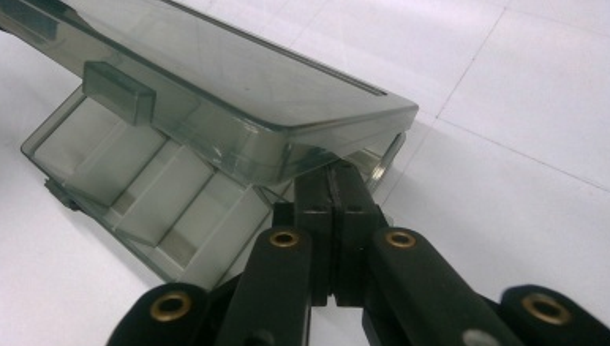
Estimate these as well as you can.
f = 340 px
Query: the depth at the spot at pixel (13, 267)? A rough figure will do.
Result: around 22 centimetres
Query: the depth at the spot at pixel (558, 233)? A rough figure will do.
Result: around 18 centimetres
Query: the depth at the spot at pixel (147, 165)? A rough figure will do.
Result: around 24 centimetres
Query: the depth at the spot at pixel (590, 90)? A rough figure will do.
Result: around 21 centimetres
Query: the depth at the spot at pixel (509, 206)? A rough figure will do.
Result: around 19 centimetres
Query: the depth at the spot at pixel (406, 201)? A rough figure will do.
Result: around 20 centimetres
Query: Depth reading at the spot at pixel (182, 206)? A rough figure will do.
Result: around 21 centimetres
